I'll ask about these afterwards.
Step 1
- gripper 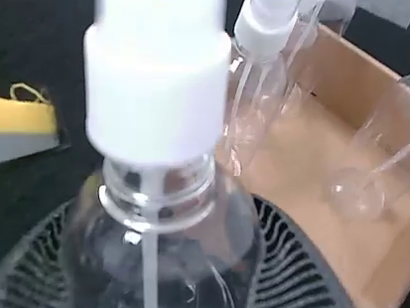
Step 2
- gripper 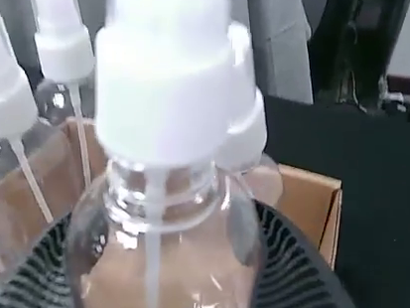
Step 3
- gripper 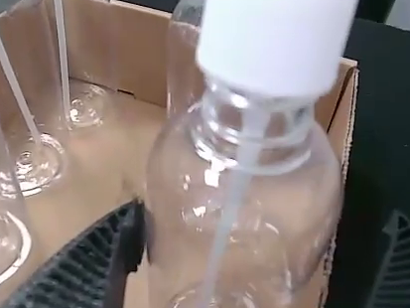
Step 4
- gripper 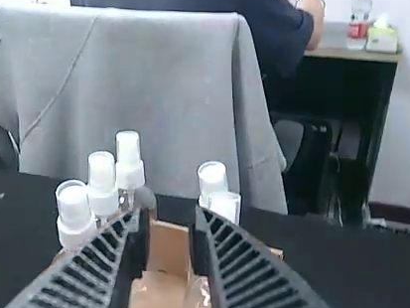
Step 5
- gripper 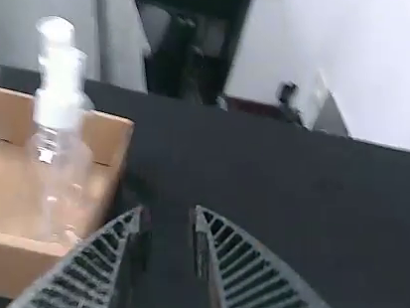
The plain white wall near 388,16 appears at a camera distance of 109.7 cm.
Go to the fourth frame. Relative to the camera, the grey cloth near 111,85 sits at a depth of 63.8 cm.
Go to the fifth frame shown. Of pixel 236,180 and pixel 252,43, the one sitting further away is pixel 252,43.
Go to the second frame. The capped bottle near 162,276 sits 9.9 cm from the camera.
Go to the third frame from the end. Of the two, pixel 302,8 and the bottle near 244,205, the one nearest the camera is pixel 302,8.
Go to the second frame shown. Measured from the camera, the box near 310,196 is 22.4 cm away.
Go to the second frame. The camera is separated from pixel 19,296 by 9.0 cm.
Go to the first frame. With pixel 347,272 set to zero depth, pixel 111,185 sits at -16.1 cm.
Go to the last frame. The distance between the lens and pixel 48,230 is 31.5 cm.
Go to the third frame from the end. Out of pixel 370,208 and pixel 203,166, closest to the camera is pixel 203,166.
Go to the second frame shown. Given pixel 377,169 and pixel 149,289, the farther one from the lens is pixel 377,169.
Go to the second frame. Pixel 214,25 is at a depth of 7.4 cm.
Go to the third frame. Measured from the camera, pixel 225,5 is 7.6 cm away.
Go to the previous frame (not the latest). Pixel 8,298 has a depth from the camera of 37.3 cm.
